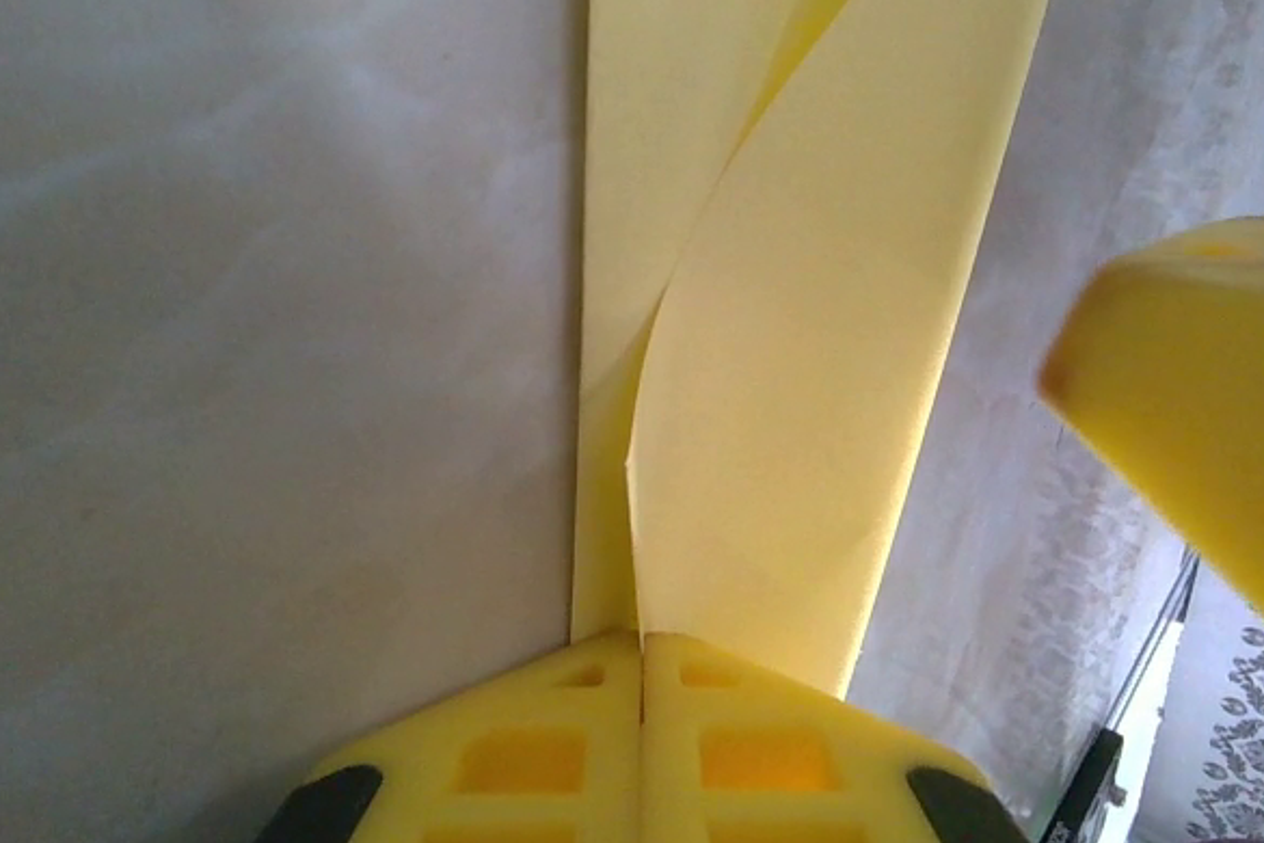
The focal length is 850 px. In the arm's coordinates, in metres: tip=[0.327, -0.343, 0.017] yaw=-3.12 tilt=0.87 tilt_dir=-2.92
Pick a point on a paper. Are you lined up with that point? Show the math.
Paper: at (817, 14)
Where the gripper would land if it went straight down: (619, 664)
Gap right in the image ≈ 0.025 m
Gap up in the image ≈ 0.069 m
Image right, in the arm's axes = (cos(yaw), sin(yaw)) = (cos(-3.12), sin(-3.12)) = (-1.000, -0.022)
Image up, in the arm's axes = (-sin(yaw), cos(yaw)) = (0.022, -1.000)
Move = gap right · image right + gap up · image up = 0.025 · (-1.000, -0.022) + 0.069 · (0.022, -1.000) = (-0.023, -0.070) m
Target = tip + move = (0.327, -0.343) + (-0.023, -0.070) = (0.304, -0.413) m
Length of the move = √((-0.023)² + (-0.070)²) = 0.074 m
Lined up (within 0.02 m)? 0.074 ≥ 0.02, so no
